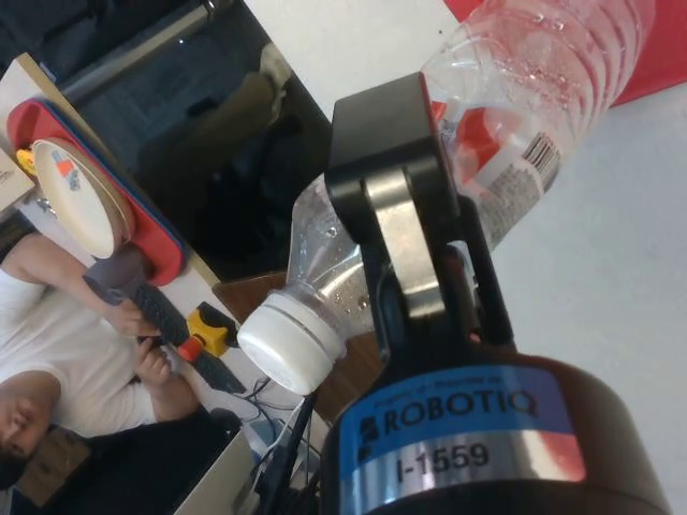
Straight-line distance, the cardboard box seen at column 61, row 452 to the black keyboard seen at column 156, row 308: 77.1 inches.
